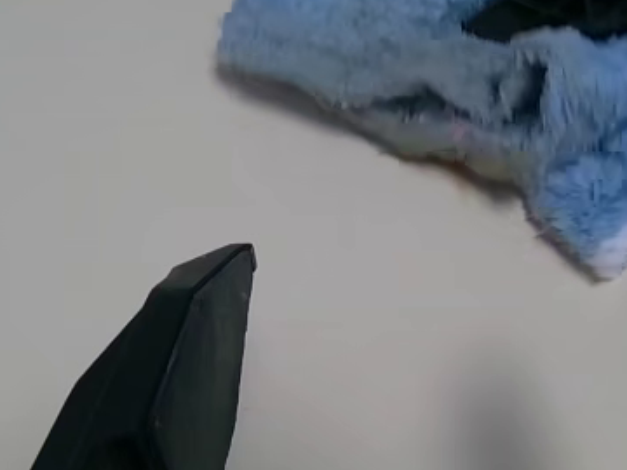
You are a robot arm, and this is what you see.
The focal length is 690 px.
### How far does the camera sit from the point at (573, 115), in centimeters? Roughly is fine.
20 cm.

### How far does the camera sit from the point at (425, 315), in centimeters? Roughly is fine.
20 cm.

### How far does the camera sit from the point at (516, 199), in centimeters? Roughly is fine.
23 cm.

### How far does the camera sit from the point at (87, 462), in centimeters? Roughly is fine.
8 cm.

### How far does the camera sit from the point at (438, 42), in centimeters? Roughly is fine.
22 cm.

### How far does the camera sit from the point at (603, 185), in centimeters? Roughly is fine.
21 cm.

